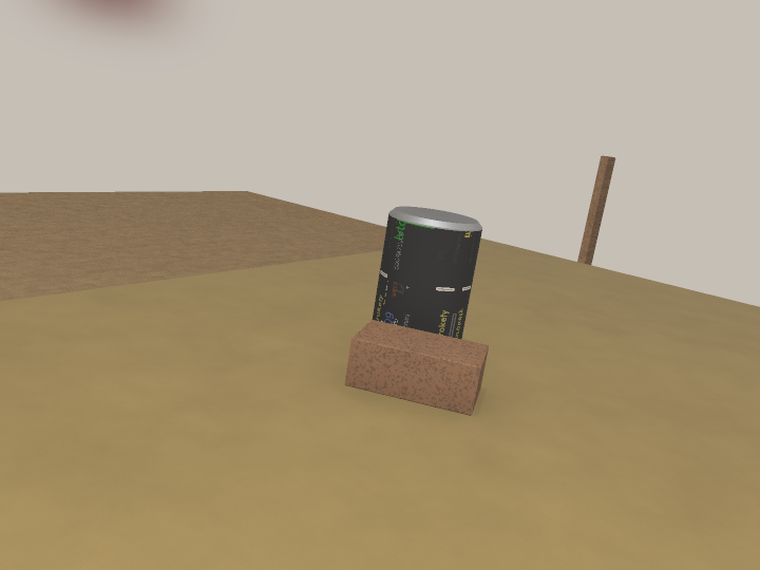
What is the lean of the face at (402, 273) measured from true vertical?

About 0 deg.

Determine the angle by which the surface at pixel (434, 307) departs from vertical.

About 0 deg.

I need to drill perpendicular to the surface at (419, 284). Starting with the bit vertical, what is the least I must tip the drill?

About 90 deg.

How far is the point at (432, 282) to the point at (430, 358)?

About 8.6 cm.

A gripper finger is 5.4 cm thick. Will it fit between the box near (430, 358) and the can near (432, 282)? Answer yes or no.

No.

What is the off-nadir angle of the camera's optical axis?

About 76 deg.

